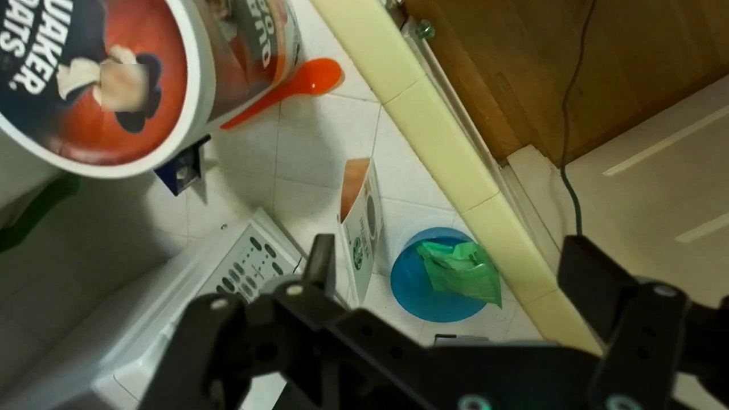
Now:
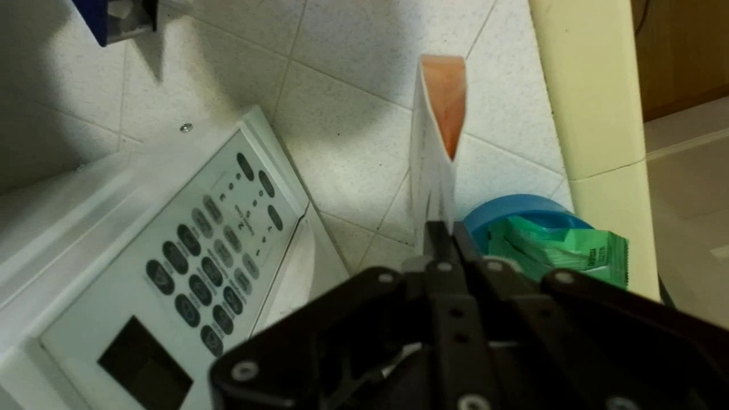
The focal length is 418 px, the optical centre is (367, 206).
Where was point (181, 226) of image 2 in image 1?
[223, 278]
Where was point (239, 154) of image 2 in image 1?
[251, 237]
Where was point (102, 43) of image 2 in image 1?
[175, 194]
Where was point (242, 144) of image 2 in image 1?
[252, 231]
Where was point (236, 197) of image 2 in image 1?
[251, 261]
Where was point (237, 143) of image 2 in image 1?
[250, 231]
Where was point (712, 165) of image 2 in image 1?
[677, 163]
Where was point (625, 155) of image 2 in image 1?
[484, 193]
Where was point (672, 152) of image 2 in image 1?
[644, 157]
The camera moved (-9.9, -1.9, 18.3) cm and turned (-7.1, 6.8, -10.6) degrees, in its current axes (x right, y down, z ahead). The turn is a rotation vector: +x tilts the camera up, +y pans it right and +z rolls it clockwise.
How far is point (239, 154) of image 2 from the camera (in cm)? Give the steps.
In image 1: (251, 237)
Lens distortion: small
Without the rotation = (251, 237) rotated by (7.1, -6.8, 10.6) degrees = (196, 158)
Shift in x = 196 - 239 = -43 px
Pixels from centre = 196 - 367 = -171 px
Depth = (focal length × move right - pixels from centre × move ahead) / shift = (418 × (-9.9) - (-171) × 18.3) / (-43) = (-4138.2 - (-3129.3)) / (-43) = -1008.9 / (-43) = 23.5 cm
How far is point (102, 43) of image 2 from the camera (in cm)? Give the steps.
In image 1: (175, 194)
Lens distortion: small
Without the rotation = (175, 194) rotated by (7.1, -6.8, 10.6) degrees = (118, 96)
Shift in y = 96 - 43 = 53 px
Pixels from centre = 96 - 206 = -110 px
Depth = (focal length × move down - pixels from centre × move ahead) / shift = (418 × (-1.9) - (-110) × 18.3) / 53 = (-794.2 - (-2013)) / 53 = 1218.8 / 53 = 23.0 cm
